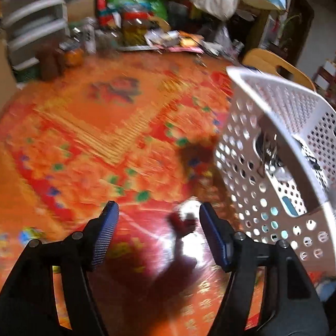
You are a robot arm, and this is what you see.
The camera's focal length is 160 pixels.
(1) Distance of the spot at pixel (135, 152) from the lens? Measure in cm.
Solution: 21.8 centimeters.
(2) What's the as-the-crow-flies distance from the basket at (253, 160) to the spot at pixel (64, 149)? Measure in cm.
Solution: 24.8 centimeters.
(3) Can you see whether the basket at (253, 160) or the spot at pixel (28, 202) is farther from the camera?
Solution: The spot at pixel (28, 202).
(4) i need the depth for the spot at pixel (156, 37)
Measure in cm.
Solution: 43.4 centimeters.
